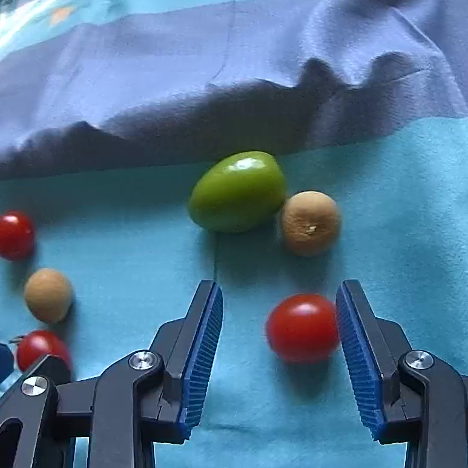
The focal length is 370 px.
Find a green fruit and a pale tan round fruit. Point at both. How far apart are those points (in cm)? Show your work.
Green fruit: pixel (244, 190), depth ~ 15.4 cm
Pale tan round fruit: pixel (311, 214), depth ~ 15.0 cm
Gap in the image plane ~ 2.9 cm
Depth gap = 15.4 - 15.0 = 0.4 cm
Distance = sqrt(gap in the image plane**2 + depth gap**2) = sqrt(2.9**2 + 0.4**2) = 2.9 cm
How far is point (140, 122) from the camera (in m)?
0.17
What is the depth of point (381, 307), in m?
0.15
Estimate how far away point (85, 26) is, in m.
0.26
